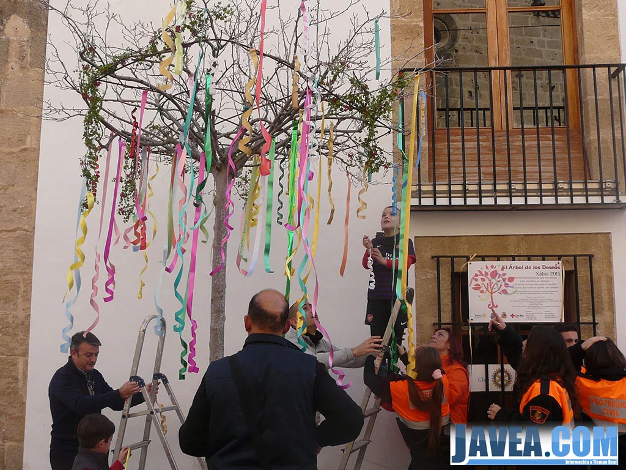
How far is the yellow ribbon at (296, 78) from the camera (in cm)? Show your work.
Endpoints: (296, 55), (294, 109)
Real span ≈ 30.8 cm
Span in pixels = sqrt((296 - 294)^2 + (109 - 55)^2) = 54 px
Focal length ≈ 690 px
Depth = focal length * real span / span in pixels = 690 * 30.8 / 54 = 393.6 cm
